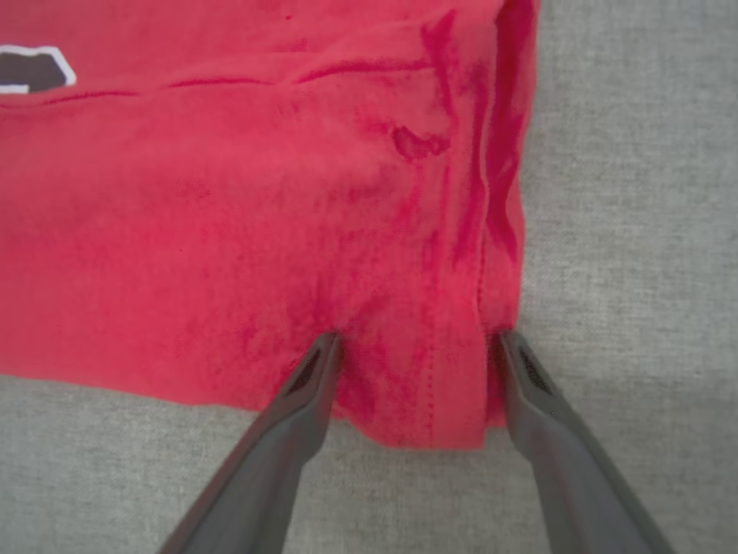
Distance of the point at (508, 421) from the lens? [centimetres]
8.5 cm

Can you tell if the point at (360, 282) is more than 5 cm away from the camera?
yes

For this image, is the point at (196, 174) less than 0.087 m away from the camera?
no

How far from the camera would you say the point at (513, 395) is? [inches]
3.2 in

